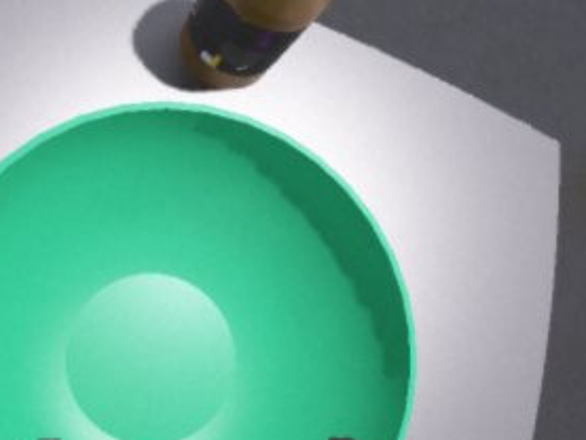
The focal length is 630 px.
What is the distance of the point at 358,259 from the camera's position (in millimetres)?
251

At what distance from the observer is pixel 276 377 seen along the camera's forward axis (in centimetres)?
26.4

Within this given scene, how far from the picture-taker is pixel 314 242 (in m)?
0.26

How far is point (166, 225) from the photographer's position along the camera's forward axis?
0.26 meters

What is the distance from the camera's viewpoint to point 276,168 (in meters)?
0.24

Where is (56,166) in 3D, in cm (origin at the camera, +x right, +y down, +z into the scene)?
(-8.3, -2.0, 21.3)

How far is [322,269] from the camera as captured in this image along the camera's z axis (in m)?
0.26

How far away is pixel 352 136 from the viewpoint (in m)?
0.32

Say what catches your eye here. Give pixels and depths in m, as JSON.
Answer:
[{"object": "bowl", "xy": [166, 343], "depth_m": 0.252}]

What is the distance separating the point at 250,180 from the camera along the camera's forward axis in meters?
0.25
